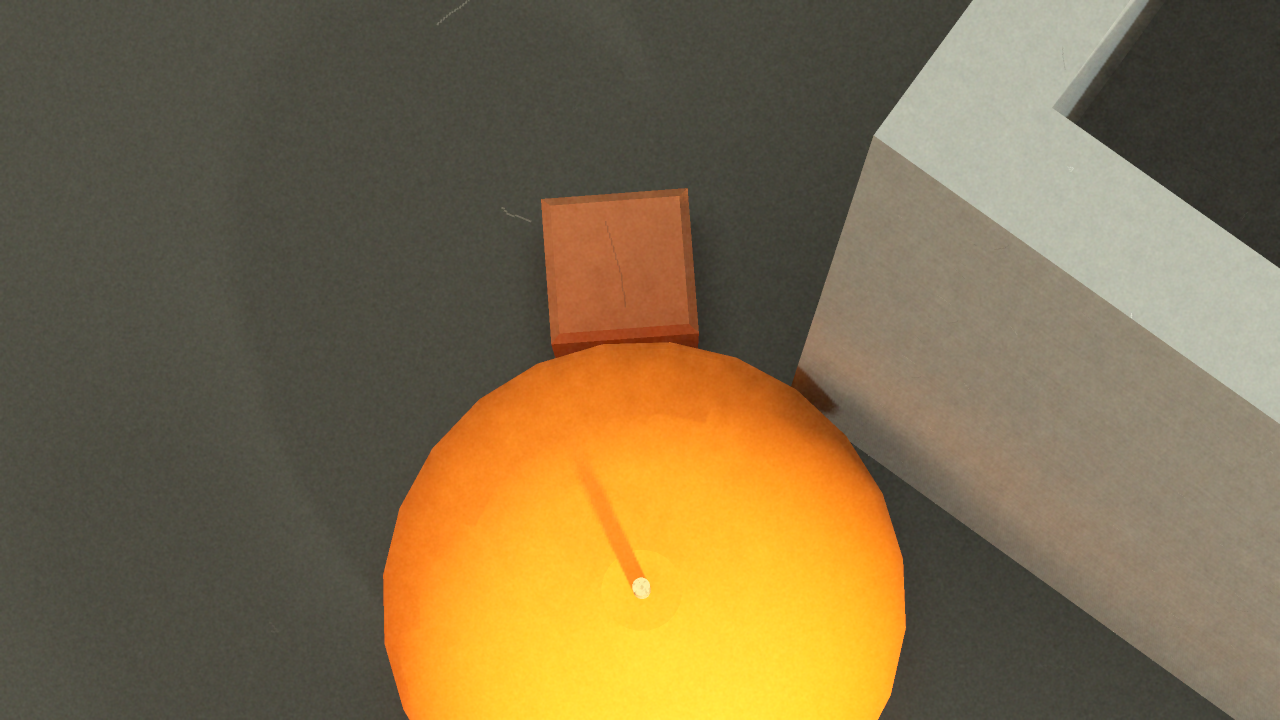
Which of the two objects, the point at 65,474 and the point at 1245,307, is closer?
the point at 1245,307

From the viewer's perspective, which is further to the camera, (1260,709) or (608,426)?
(1260,709)

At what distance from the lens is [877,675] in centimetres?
45.3

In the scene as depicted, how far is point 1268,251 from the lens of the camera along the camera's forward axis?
0.512 metres

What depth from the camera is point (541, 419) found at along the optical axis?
17.66 inches

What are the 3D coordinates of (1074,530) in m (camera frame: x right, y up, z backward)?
(0.062, -0.025, -0.435)

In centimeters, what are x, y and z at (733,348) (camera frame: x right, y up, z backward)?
(1.6, 0.2, -51.4)

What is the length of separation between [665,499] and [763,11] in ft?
0.384

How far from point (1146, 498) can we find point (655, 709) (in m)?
0.092

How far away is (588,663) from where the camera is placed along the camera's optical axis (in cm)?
43.4

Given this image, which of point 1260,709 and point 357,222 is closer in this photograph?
point 1260,709

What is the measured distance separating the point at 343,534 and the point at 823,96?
0.111 metres

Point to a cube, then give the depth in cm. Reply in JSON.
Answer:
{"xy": [620, 270], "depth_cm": 49.1}

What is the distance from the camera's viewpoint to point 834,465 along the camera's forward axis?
0.453 meters

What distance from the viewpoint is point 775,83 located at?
0.519 metres

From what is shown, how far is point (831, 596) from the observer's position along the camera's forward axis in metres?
0.443

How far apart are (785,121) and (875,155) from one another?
218mm

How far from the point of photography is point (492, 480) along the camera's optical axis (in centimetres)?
44.5
